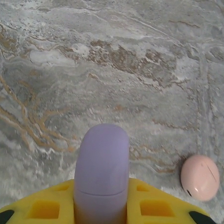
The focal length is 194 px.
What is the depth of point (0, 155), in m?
0.14
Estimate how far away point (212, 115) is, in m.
0.26
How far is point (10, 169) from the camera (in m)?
0.14
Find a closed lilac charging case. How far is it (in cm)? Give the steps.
Pixel: (102, 152)
Edge pixels: (74, 178), (128, 181)
Apparent span = sqrt((128 - 74)^2 + (181 - 178)^2) = 54 px
Actual span: about 1.9 cm
Depth = focal length * actual span / apparent span = 194 * 1.9 / 54 = 6.8 cm
